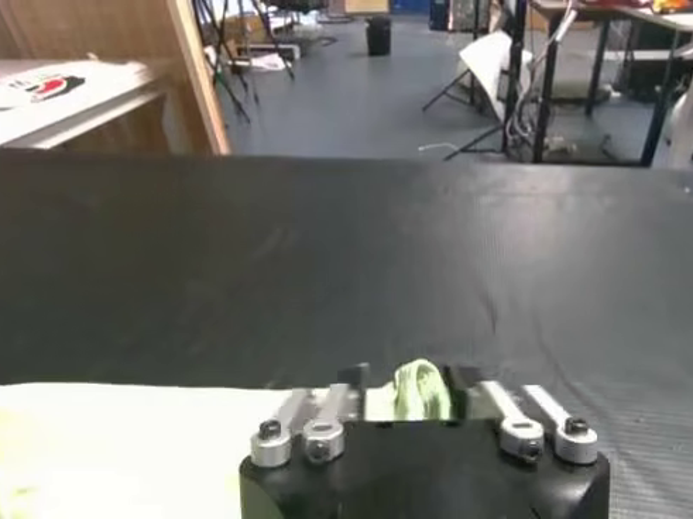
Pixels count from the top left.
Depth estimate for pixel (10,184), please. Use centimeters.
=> About 56.3cm.
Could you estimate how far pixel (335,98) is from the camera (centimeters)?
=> It's roughly 378.6cm from the lens.
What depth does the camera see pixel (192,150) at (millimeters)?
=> Depth: 1265mm.
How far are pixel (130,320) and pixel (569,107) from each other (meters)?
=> ~3.437m
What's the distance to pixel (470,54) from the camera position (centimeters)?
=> Around 290.7cm.
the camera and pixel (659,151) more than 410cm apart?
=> No.
